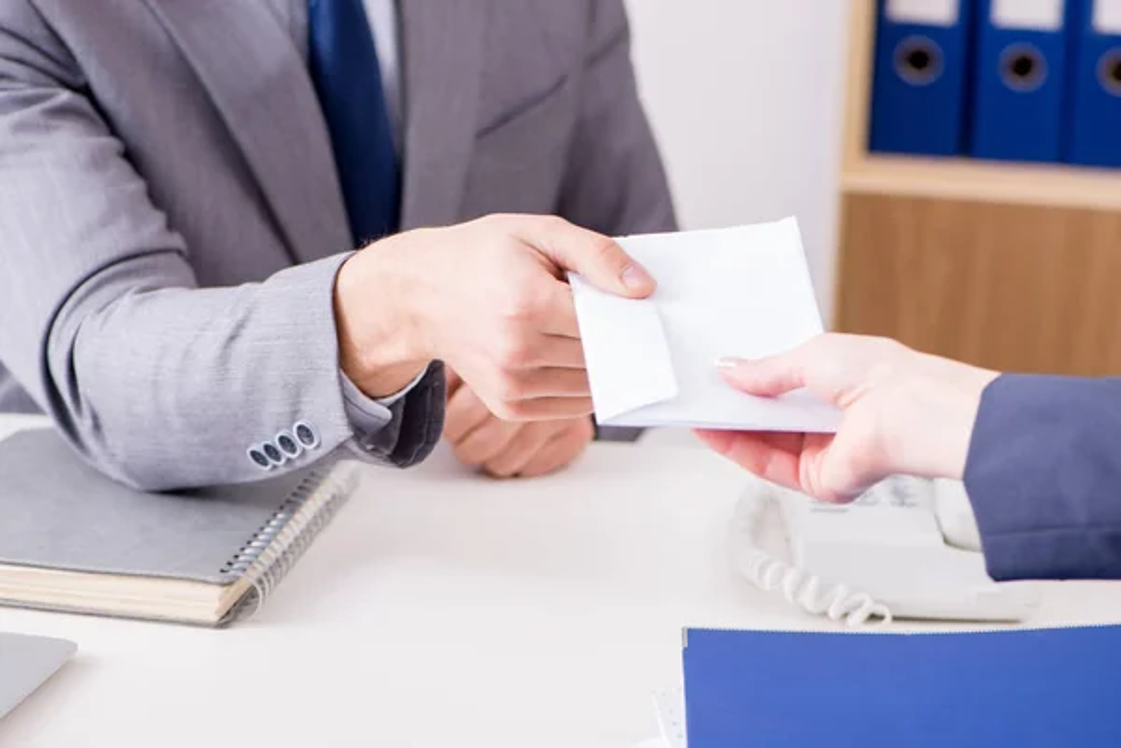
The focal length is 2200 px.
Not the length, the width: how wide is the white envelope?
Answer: Around 0.13 meters.
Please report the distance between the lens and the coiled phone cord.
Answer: Around 1.47 meters.
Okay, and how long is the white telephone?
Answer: Around 0.21 meters.
